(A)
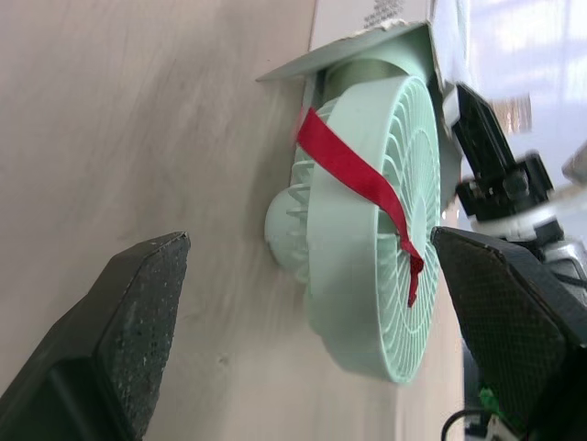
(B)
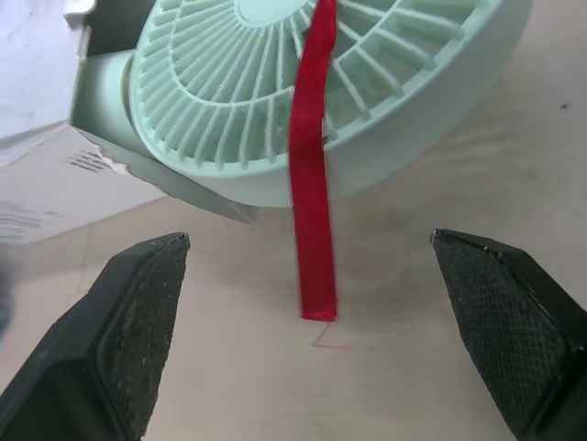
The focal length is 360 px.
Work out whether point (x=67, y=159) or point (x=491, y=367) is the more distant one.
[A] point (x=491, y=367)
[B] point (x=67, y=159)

B

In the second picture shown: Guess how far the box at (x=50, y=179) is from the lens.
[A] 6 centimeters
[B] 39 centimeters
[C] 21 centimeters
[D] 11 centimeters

C

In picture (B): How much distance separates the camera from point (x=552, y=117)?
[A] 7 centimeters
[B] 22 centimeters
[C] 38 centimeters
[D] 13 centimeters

D

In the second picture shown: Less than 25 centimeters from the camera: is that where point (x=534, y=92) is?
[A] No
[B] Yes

B

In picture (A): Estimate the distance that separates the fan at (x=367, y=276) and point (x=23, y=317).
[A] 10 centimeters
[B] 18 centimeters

A

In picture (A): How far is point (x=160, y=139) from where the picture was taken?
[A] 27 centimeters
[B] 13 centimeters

B

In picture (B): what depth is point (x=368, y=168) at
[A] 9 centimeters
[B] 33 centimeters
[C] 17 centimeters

A

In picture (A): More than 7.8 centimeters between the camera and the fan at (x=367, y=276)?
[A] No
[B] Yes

B

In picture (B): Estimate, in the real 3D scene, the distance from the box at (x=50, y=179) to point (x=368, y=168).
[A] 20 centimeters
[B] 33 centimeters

A

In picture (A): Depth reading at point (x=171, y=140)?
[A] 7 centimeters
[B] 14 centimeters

B

